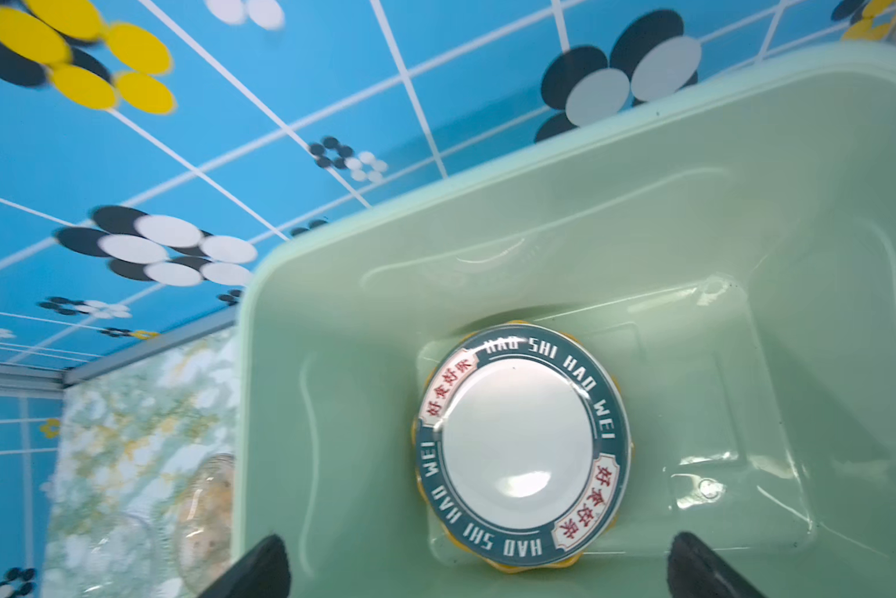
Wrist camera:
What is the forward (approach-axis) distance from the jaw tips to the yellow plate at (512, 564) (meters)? around 0.132 meters
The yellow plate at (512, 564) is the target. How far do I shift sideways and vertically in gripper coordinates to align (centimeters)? right: 3.4 centimeters, down: 19.1 centimeters
